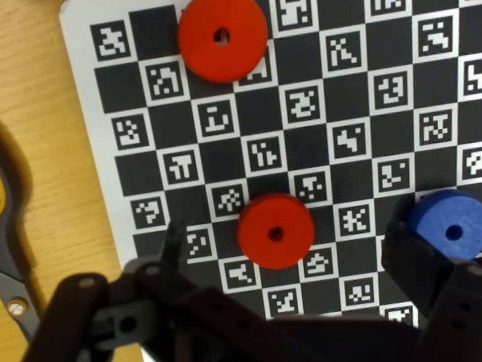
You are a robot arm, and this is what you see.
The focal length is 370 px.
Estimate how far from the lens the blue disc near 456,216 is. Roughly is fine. About 17cm
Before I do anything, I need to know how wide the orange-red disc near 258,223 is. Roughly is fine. About 4cm
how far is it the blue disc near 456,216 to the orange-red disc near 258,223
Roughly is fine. About 9cm
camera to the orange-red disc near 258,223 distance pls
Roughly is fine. About 17cm
